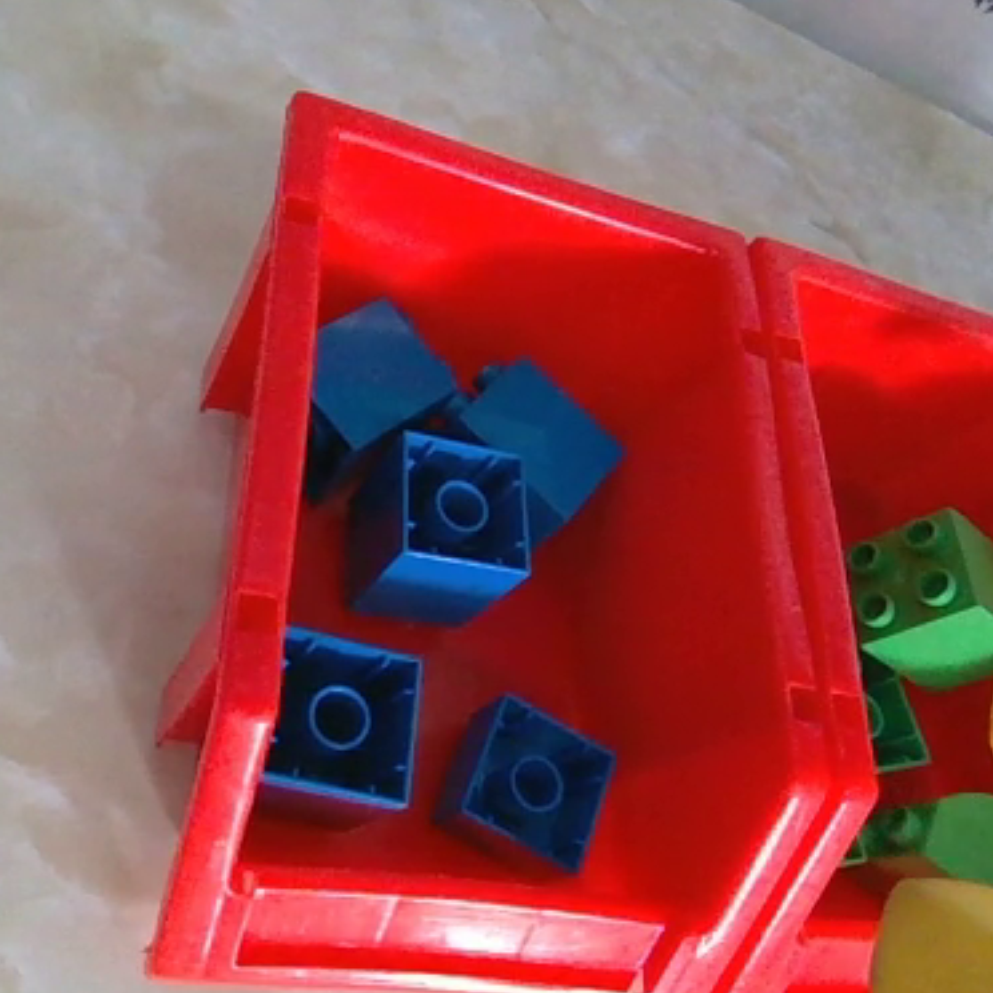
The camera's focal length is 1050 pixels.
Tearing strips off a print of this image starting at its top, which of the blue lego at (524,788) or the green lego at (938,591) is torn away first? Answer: The green lego.
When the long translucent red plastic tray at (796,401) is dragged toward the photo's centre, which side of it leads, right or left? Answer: Left.
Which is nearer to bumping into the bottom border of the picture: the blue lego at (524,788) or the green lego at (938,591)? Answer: The blue lego.
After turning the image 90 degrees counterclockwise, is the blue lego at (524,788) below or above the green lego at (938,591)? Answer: Below.
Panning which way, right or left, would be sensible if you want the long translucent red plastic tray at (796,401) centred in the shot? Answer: Right.
